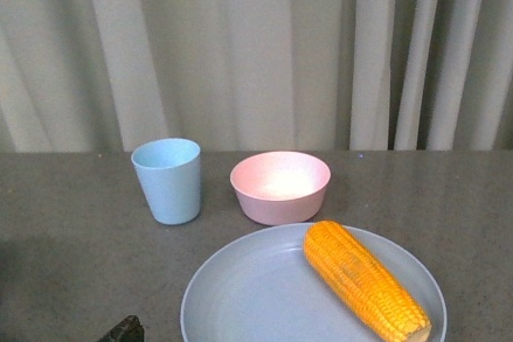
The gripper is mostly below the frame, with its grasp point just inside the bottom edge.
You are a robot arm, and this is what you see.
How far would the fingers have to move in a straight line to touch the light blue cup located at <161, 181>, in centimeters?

I'd put it at 44.8cm.

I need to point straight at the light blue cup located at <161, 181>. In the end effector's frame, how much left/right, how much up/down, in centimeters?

Move the gripper 15.8cm to the left and 14.9cm down.

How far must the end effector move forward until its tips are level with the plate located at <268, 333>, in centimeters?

The plate located at <268, 333>: 22.7cm.

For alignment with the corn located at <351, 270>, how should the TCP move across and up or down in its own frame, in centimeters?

The alignment correction needed for the corn located at <351, 270> in gripper coordinates is 4.0cm to the right and 17.2cm down.

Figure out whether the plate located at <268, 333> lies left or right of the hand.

Pretty sure it's left.

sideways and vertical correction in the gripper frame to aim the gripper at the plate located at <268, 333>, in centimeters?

To center the plate located at <268, 333> on the tool axis, the gripper moves 3.3cm to the left and 21.7cm down.

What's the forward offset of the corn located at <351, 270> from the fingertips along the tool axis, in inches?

Approx. 10.1in.

